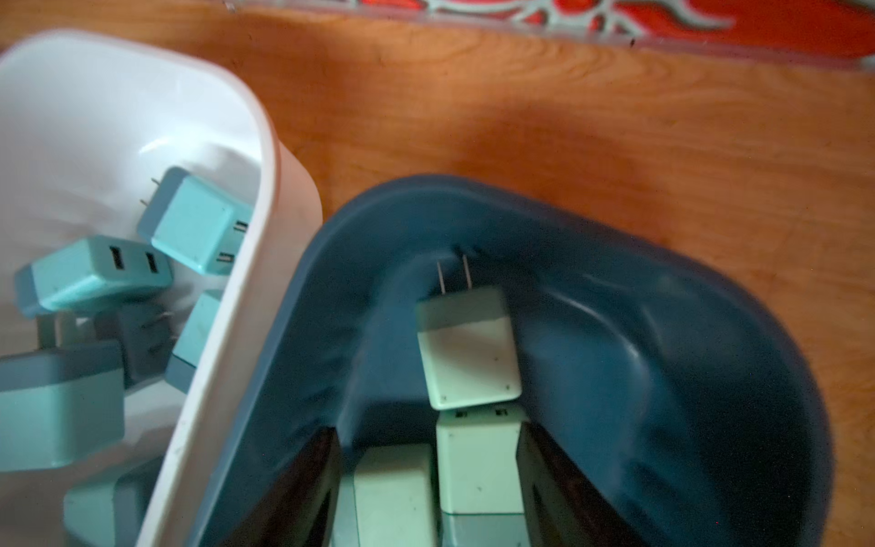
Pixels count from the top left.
In this wrist-cam shot, is the blue bin at 670,388 on the left or the right side of the fingers? Reply in plain English.
The blue bin at 670,388 is positioned to the gripper's right.
How much does the wrist need to advance for the fingertips to be even with the blue bin at 670,388? Reply in plain English.
In the gripper's forward direction, the gap from the tips to the blue bin at 670,388 measures 0.033 metres.
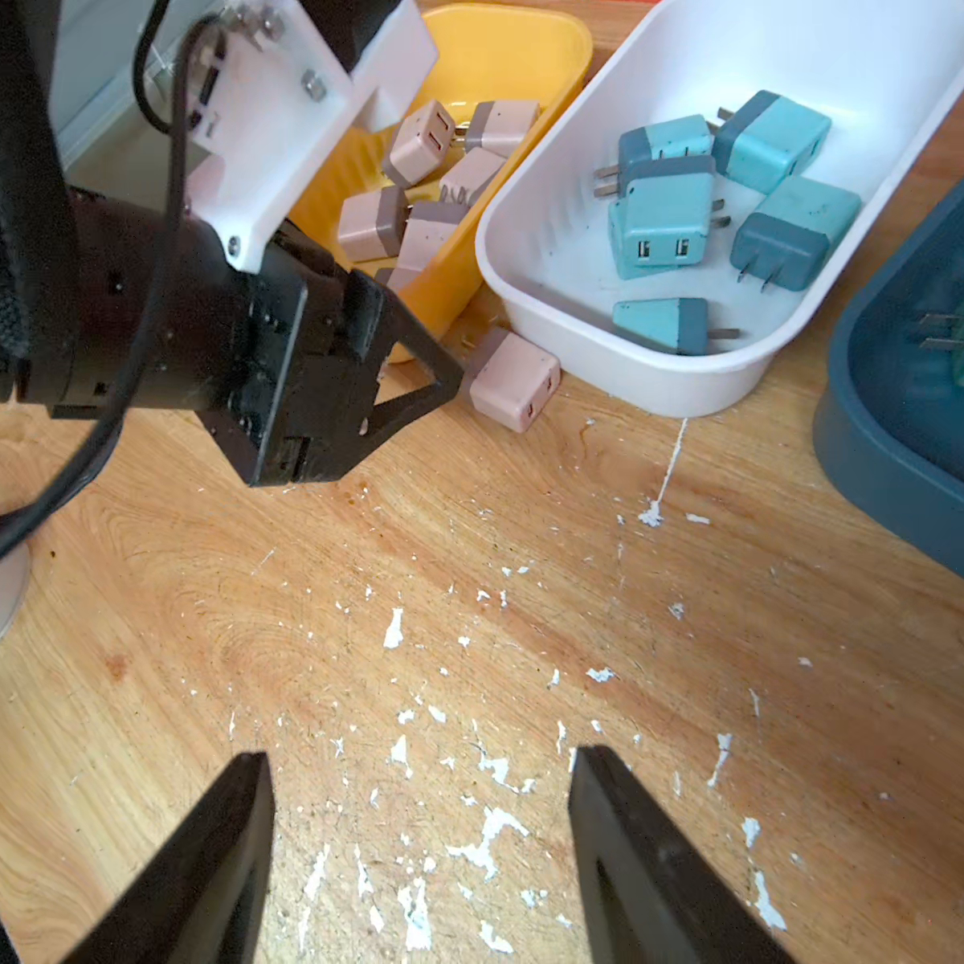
In this wrist-cam shot, is the white tray at 879,62 on the left or the right side of the fingers? Reply in plain English.
The white tray at 879,62 is positioned to the gripper's right.
How much does the wrist need to advance for the fingertips to be even with the white tray at 879,62? Reply in plain English.
In the gripper's forward direction, the gap from the tips to the white tray at 879,62 measures 0.309 metres.
